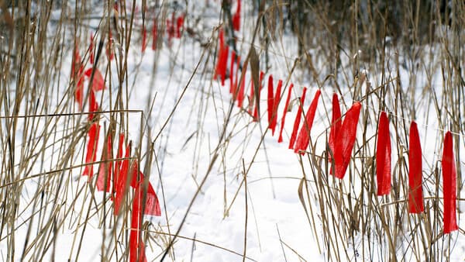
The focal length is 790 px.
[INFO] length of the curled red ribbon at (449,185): 0.34 meters
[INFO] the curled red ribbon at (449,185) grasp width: 0.04 meters
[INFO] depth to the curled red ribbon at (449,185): 2.69 meters
